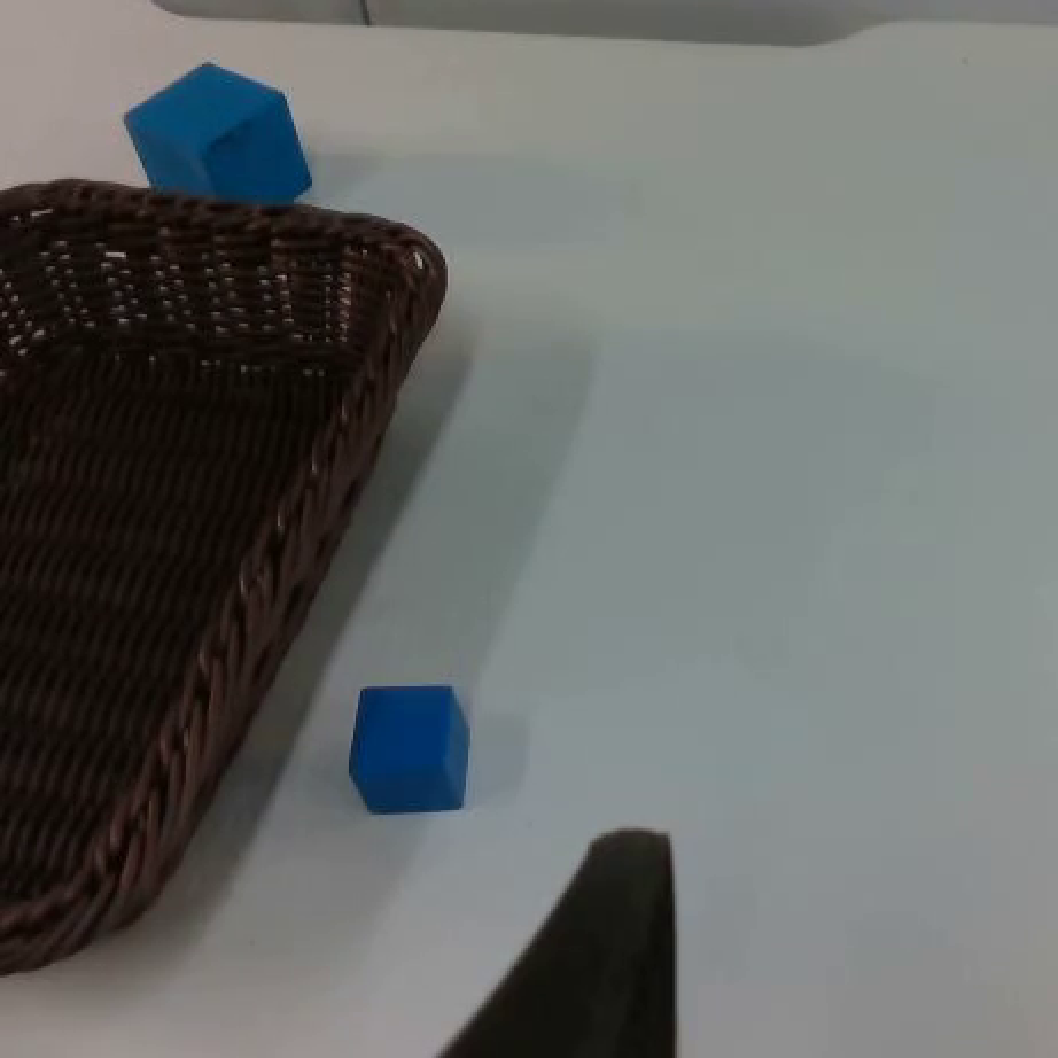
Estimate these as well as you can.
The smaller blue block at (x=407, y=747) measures 3.7 cm across.
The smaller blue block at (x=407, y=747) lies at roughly 42.5 cm from the camera.
